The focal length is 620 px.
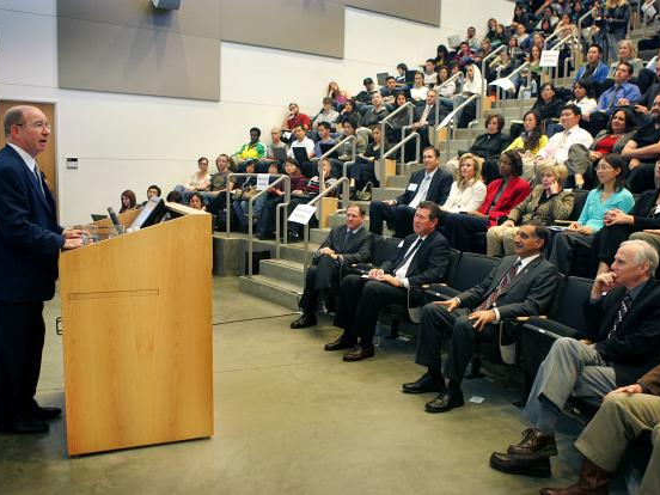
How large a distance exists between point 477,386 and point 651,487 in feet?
5.90

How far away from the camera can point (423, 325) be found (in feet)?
12.6

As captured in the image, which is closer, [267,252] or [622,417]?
[622,417]

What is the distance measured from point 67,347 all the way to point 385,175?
5789 millimetres

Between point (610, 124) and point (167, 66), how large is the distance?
22.3ft

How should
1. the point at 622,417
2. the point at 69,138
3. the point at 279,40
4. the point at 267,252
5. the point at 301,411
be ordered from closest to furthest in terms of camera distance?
the point at 622,417
the point at 301,411
the point at 267,252
the point at 69,138
the point at 279,40

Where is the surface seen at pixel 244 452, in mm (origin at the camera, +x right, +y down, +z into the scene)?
(-404, 969, 2911)

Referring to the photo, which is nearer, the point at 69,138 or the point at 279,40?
the point at 69,138

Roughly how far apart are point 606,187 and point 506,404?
1797 millimetres

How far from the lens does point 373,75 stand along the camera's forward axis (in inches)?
480

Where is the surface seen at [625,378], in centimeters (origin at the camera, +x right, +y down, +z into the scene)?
(134, 59, 280)

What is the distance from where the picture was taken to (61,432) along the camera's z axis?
3.08 metres

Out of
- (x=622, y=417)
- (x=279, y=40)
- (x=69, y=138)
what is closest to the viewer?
(x=622, y=417)

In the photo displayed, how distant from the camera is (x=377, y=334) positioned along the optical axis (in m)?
5.26

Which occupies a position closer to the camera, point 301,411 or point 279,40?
point 301,411

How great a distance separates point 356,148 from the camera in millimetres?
8533

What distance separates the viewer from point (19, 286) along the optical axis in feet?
9.29

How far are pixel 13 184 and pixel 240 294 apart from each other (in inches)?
163

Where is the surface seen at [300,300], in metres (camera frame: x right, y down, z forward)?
(-0.26, 0.48, 5.51)

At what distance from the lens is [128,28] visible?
30.6 feet

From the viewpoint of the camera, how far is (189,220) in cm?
282

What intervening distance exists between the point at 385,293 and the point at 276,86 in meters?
7.28

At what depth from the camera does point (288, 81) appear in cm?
1103
